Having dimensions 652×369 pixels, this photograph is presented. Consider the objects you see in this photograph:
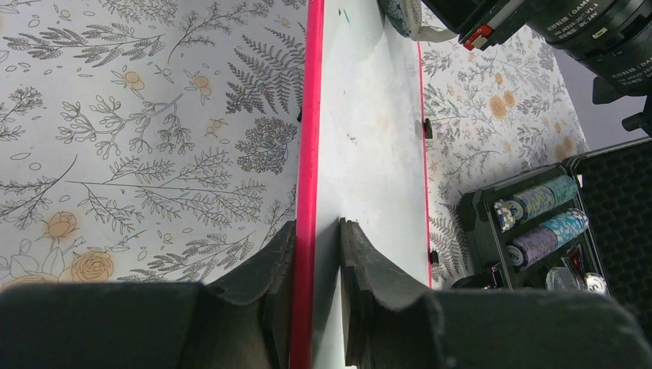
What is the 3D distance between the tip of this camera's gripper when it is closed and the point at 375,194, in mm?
57

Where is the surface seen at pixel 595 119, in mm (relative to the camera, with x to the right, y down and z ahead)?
(563, -144, 687)

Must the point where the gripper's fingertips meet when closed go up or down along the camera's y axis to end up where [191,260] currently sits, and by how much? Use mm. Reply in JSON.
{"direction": "down", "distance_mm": 44}

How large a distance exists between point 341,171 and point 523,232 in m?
0.377

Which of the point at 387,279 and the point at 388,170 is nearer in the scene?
the point at 387,279

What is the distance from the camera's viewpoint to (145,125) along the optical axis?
284 millimetres

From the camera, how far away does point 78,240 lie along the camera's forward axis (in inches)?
9.82

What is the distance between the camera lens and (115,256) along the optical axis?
259 mm

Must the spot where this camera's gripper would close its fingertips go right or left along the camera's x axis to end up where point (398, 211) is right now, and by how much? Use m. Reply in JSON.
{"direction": "right", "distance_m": 0.054}

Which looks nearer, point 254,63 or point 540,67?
point 254,63

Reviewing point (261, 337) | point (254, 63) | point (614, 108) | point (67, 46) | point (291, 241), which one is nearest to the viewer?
point (261, 337)

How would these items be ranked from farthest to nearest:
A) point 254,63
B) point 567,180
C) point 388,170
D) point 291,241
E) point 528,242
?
point 567,180 → point 528,242 → point 254,63 → point 388,170 → point 291,241

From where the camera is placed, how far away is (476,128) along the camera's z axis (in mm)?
498

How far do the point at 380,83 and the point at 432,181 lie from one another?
23.9 cm

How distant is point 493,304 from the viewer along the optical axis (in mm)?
32

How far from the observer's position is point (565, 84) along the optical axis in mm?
660

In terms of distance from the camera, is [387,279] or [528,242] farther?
[528,242]

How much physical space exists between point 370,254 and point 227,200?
0.758 ft

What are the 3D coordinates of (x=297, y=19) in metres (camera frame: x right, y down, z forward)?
(-0.034, -0.193, 0.377)

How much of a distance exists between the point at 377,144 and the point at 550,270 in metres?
0.376

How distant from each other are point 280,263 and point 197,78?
0.897 ft

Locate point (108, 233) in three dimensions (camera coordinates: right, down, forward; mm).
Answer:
(-174, 36, 259)

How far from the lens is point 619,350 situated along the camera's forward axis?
0.097 feet

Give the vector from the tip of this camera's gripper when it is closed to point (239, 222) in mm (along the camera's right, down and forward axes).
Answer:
(-80, 14, 160)

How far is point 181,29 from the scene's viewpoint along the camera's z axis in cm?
31.2

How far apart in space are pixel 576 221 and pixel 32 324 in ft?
1.886

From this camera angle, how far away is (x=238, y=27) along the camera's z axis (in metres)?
0.341
